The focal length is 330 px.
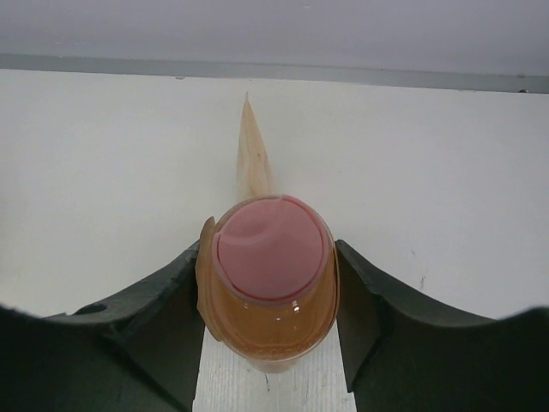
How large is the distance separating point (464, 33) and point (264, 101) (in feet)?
0.669

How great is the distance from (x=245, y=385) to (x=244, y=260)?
0.189 meters

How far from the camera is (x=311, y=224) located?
0.111m

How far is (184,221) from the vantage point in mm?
295

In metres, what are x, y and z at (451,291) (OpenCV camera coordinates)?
(0.146, 0.069, 0.275)

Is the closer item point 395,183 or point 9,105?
point 395,183

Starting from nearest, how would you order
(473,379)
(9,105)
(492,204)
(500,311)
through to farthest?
1. (473,379)
2. (500,311)
3. (492,204)
4. (9,105)

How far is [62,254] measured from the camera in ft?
0.933

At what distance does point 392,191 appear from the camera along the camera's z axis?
0.305 meters

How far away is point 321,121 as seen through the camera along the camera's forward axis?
329 mm

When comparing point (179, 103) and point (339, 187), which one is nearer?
point (339, 187)

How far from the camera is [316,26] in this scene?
0.321 m

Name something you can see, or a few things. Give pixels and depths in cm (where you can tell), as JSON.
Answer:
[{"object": "orange-pink bottle", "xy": [273, 292], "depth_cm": 10.0}, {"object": "tan tube", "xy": [251, 154]}]

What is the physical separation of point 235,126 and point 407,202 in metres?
0.177

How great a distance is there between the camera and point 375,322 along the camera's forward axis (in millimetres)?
84

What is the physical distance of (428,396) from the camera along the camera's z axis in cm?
6.2

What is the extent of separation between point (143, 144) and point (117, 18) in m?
0.128

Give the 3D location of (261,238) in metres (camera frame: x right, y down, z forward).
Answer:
(-0.005, 0.010, 0.107)
